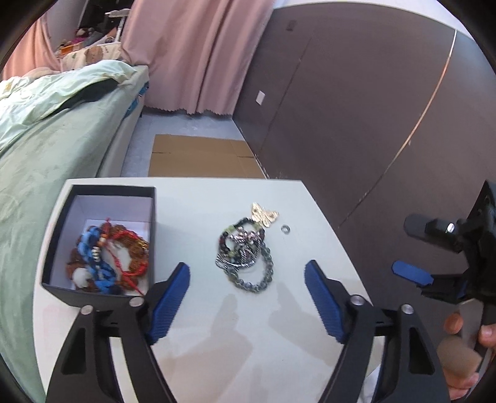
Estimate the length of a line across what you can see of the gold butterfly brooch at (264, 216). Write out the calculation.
True size: about 3.7 cm
Edges: (251, 210), (274, 220)
Size in pixels = sqrt((274 - 251)^2 + (220 - 210)^2) = 25 px
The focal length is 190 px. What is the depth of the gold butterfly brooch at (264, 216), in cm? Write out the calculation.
Depth = focal length * true size / size in pixels = 190 * 3.7 / 25 = 28.1 cm
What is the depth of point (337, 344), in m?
0.176
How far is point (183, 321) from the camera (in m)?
0.156
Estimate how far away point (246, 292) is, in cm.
19.9
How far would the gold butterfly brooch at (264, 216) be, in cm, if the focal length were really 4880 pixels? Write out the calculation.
Depth = focal length * true size / size in pixels = 4880 * 3.7 / 25 = 722.2 cm
